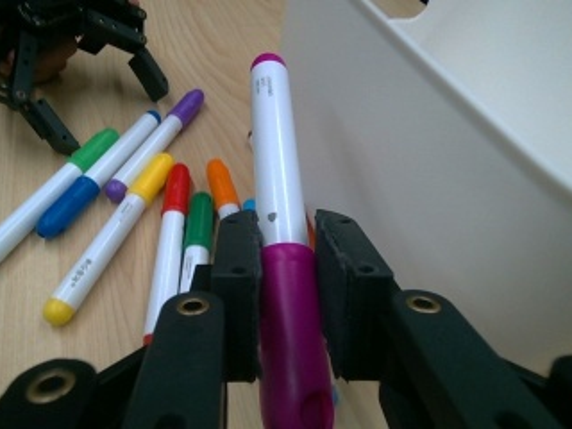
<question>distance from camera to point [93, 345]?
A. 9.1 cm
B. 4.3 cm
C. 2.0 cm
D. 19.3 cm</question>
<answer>D</answer>
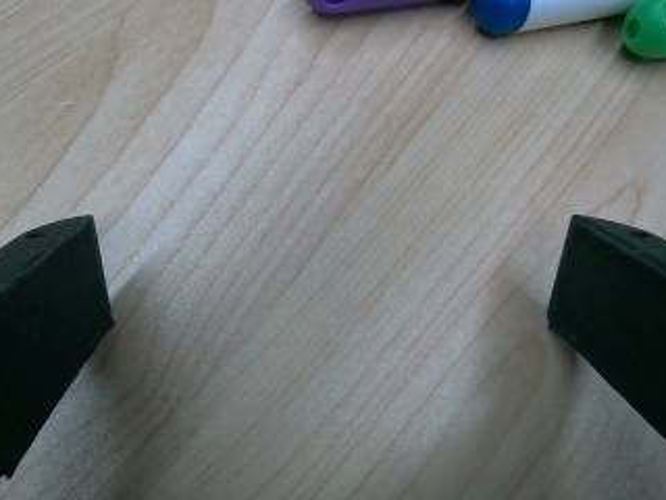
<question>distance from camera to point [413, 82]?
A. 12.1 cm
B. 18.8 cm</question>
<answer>A</answer>
